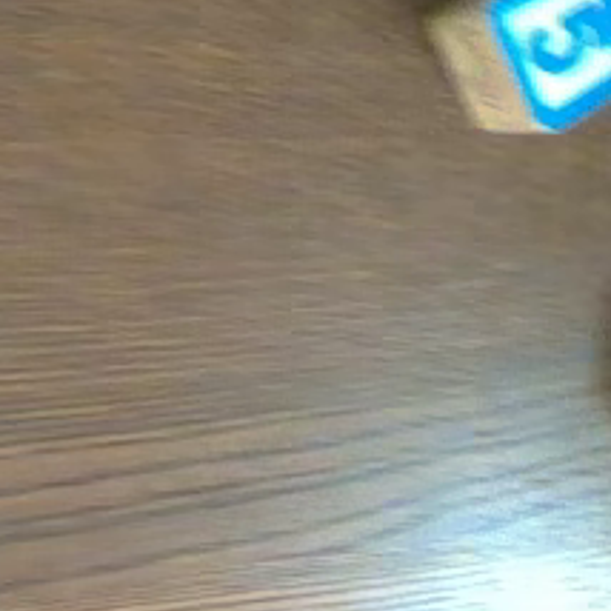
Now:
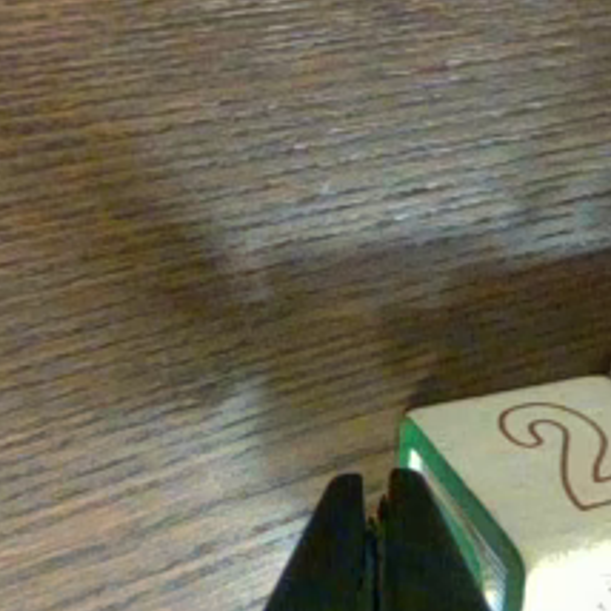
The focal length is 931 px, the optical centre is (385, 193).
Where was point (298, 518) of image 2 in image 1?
out of view
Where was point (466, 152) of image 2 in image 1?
out of view
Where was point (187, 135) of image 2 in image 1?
[598, 219]
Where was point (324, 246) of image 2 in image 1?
out of view
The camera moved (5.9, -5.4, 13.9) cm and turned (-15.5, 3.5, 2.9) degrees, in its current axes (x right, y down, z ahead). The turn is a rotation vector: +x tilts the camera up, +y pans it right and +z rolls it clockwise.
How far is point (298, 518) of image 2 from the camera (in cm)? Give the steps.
In image 1: out of view, so can't triangulate
Depth by eye ≈ 11.5 cm
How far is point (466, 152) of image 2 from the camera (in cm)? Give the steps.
In image 1: out of view, so can't triangulate
Depth by eye ≈ 10.9 cm
